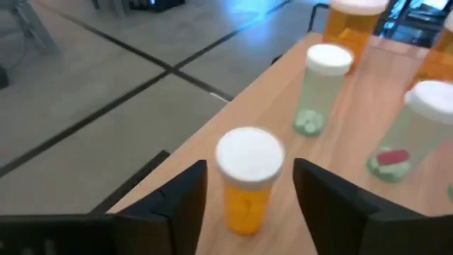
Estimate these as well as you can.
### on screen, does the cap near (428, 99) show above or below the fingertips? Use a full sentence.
In the photo, the cap near (428, 99) is above the fingertips.

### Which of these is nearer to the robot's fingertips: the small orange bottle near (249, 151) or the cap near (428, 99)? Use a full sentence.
Measured against the small orange bottle near (249, 151) and the cap near (428, 99), the gripper tips sit closer to the small orange bottle.

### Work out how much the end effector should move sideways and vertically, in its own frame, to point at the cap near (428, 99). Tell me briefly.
You'd move 8.5 cm right and 3.2 cm up.

